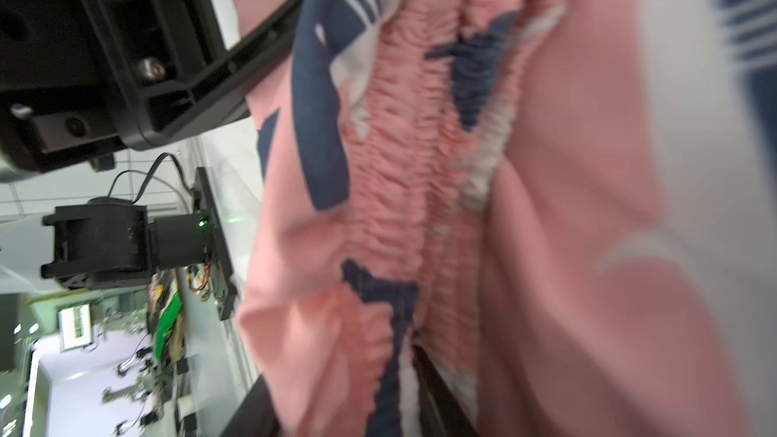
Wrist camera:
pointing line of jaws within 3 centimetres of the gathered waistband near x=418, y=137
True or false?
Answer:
false
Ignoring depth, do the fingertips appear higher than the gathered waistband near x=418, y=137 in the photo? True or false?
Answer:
false
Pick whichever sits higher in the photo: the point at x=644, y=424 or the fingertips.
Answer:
the fingertips
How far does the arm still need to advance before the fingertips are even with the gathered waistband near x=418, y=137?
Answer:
7 millimetres
